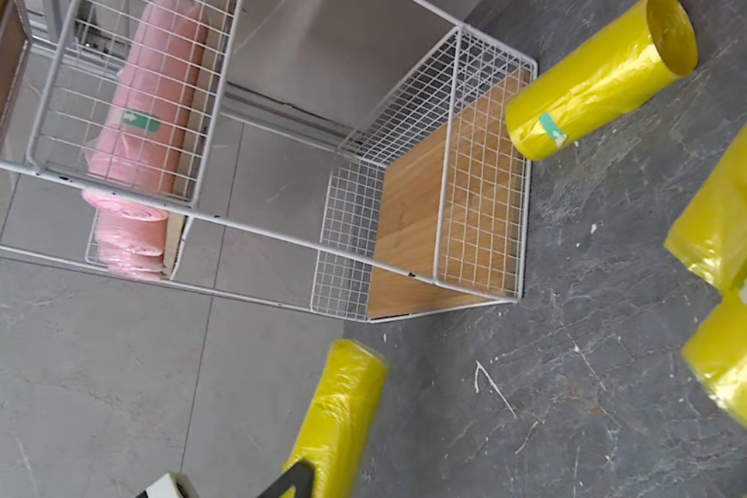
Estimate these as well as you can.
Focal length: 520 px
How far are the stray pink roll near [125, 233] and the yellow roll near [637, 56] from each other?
38.3 cm

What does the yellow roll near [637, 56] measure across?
4.9 cm

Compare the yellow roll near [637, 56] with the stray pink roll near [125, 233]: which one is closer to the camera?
the yellow roll

